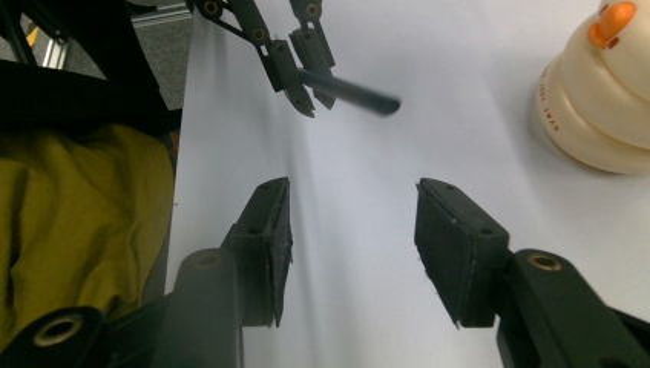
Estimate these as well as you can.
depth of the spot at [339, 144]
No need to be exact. In camera coordinates, the spot at [339, 144] has a depth of 0.25 m.
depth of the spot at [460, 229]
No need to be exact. In camera coordinates, the spot at [460, 229] has a depth of 0.07 m.
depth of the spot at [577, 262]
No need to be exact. In camera coordinates, the spot at [577, 262] has a depth of 0.21 m.
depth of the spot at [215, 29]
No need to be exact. In camera coordinates, the spot at [215, 29] has a depth of 0.31 m.
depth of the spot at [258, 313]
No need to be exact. In camera coordinates, the spot at [258, 313] has a depth of 0.07 m.
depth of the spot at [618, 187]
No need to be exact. In camera coordinates, the spot at [618, 187] has a depth of 0.22 m.
